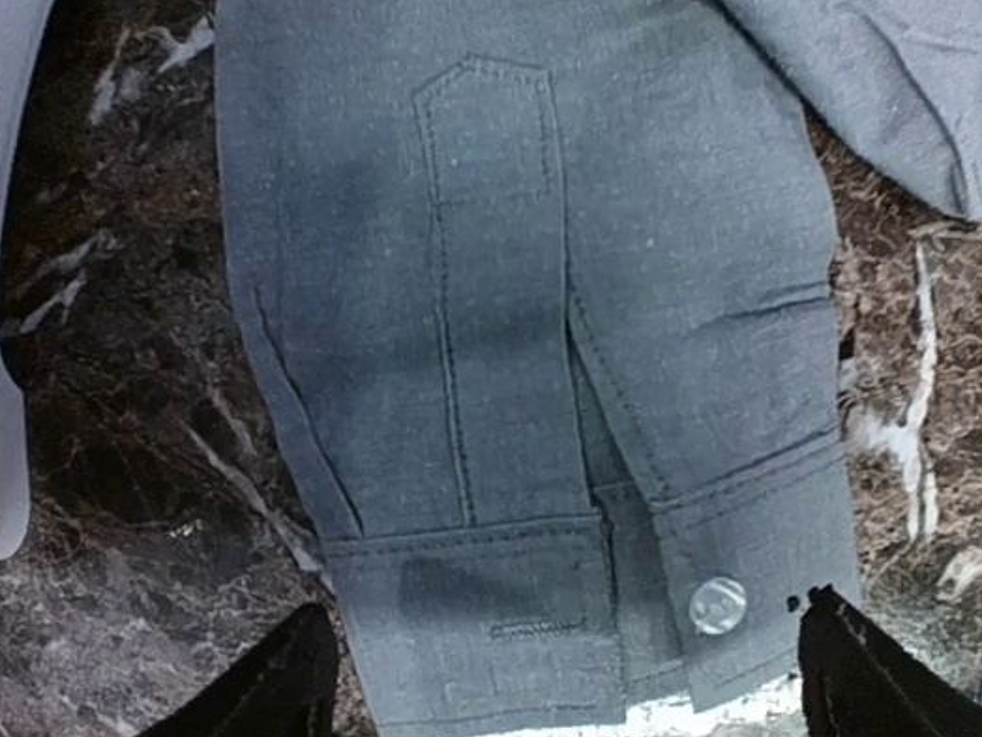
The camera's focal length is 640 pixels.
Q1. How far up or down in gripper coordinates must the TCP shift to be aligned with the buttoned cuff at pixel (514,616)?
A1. 0.026 m down

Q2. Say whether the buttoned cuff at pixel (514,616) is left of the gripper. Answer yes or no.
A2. yes

